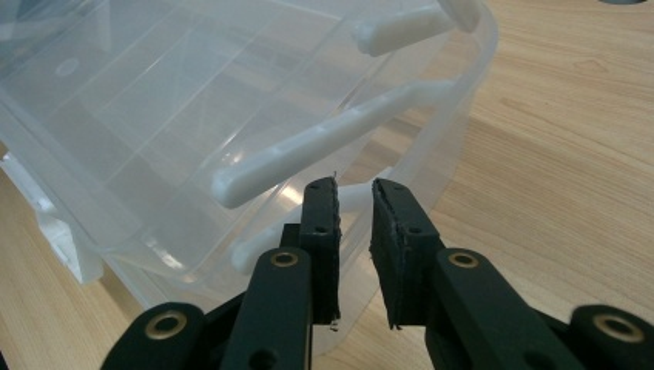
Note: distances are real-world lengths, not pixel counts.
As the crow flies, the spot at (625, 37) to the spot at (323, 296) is 12.4 inches.
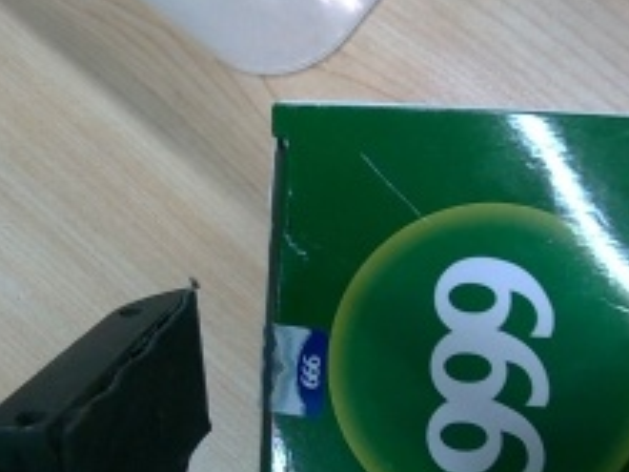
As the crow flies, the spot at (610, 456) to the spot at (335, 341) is 1.9 inches.
